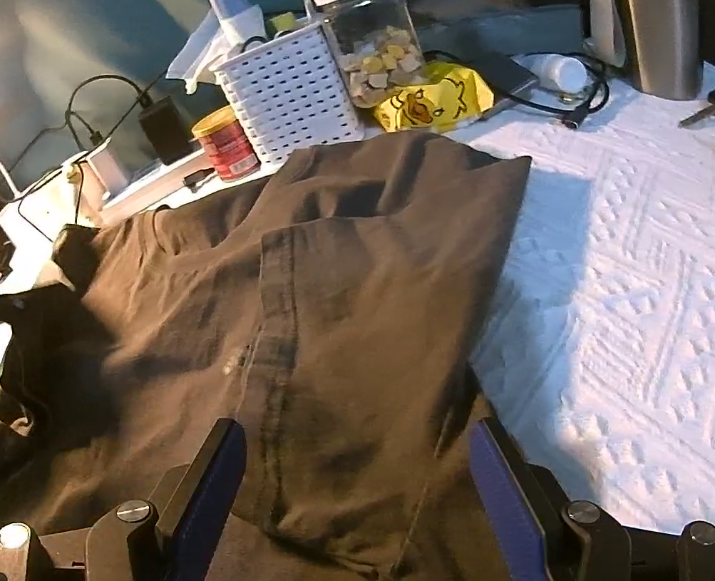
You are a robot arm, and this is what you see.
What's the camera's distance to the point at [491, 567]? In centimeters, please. roughly 11.2 centimeters
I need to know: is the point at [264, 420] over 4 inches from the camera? yes
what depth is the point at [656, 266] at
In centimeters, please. roughly 17.6 centimeters
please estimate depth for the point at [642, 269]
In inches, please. roughly 7.0 inches
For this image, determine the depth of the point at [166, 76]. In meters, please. roughly 0.394 meters
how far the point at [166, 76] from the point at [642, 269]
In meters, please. roughly 0.454 meters
